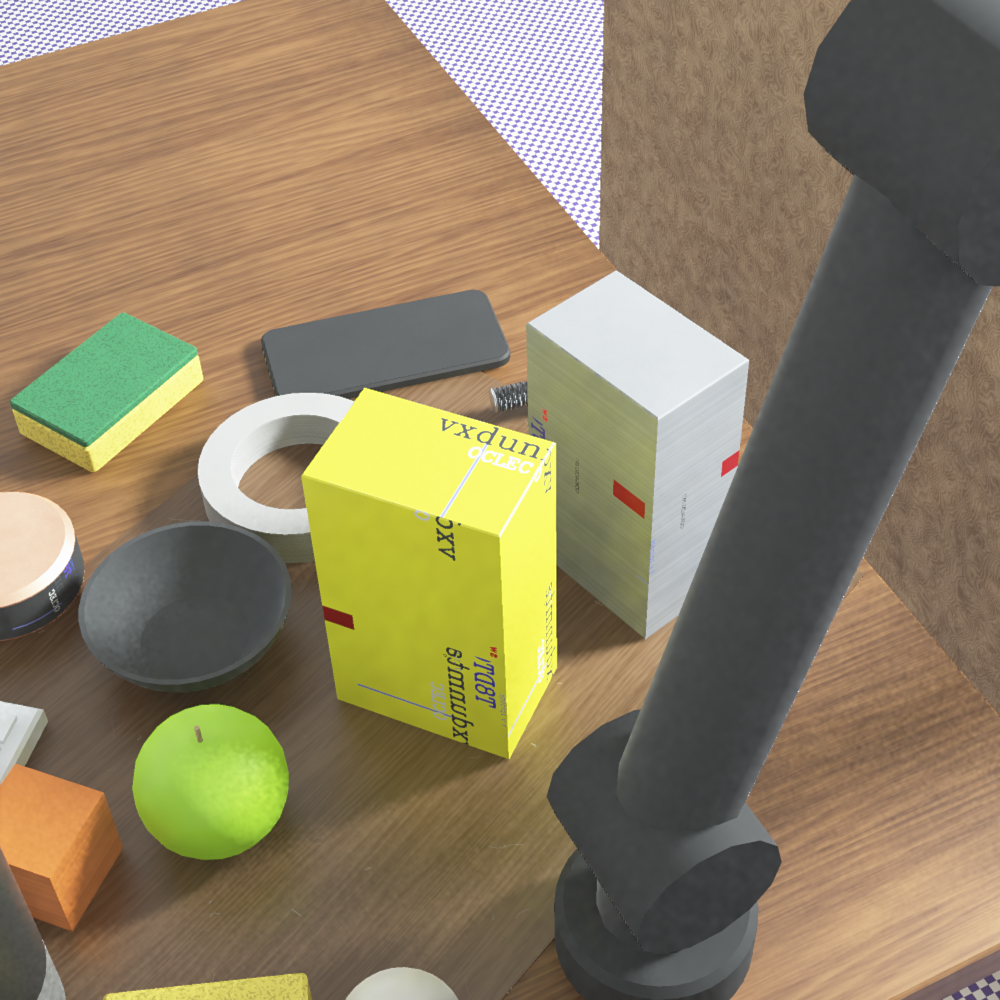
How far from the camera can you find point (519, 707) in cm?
83.7

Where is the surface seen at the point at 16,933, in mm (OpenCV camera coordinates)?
(-198, 177, 691)

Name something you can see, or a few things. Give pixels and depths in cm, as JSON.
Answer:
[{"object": "sponge", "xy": [107, 391], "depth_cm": 100.3}]

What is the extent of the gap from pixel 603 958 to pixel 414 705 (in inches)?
6.84

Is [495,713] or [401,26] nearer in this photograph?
[495,713]

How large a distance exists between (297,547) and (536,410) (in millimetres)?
164

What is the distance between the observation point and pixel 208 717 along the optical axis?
2.590ft

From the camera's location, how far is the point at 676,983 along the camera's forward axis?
0.724 metres

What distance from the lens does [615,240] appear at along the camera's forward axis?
169.3 cm

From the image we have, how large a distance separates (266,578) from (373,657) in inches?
4.06

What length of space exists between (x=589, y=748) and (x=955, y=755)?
238mm

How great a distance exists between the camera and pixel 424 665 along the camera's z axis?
819 millimetres

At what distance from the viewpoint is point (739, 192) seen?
1.422m

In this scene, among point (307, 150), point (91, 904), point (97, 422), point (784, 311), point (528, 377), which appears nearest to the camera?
point (91, 904)

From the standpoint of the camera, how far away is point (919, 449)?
51.15 inches

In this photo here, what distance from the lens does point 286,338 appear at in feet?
3.473

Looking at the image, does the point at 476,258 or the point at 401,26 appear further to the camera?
the point at 401,26

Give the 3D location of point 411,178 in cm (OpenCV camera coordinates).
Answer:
(-6.2, -22.6, 118.6)
